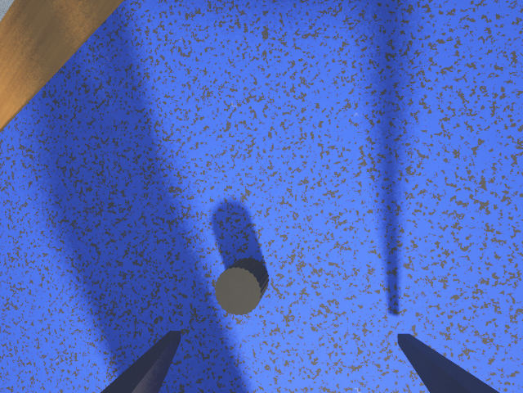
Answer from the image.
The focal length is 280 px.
Depth of the cap at (242, 286) from the viewer (cm)?

11.3 cm.

What's the distance from my viewpoint to the point at (373, 250) (cm)?

12.0 cm.

what depth is the point at (138, 311) at
(in cm)

14.3 cm.

Quick one: the point at (427, 250) or the point at (103, 288), which is farther out from the camera?

The point at (103, 288).

Estimate the camera's range to the point at (107, 17). (in cm)

15.0 cm.

From this vantage point, how far off is the point at (39, 31) (cm)?

15.8 cm.

Give me the range from the camera to the point at (56, 58). (in cm)

15.6 cm.

